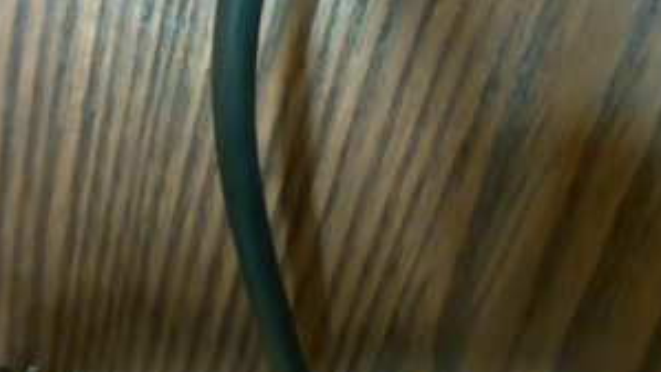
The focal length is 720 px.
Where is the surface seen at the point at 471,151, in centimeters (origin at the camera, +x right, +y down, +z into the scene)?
(1.7, -0.4, 8.3)

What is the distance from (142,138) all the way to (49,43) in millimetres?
15

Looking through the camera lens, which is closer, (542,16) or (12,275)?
(542,16)

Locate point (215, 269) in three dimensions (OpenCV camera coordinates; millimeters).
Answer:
(-14, 10, 93)

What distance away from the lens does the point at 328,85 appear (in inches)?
3.21

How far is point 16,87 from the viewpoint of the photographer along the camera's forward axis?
0.284 ft

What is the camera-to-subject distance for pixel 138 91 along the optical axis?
0.085 metres

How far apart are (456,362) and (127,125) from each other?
0.051 metres

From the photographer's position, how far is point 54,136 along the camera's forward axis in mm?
89

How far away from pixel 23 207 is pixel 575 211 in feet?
0.223

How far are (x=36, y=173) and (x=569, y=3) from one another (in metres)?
0.066

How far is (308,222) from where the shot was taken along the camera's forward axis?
0.292ft

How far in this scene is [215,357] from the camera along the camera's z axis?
9.9 centimetres

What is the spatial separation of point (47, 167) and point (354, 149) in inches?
1.48

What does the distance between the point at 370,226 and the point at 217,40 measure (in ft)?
0.093

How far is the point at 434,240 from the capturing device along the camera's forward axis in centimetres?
8.8

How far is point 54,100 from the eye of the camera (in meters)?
0.087

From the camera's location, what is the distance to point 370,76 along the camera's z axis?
81 mm

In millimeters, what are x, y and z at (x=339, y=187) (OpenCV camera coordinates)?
(1, 0, 87)
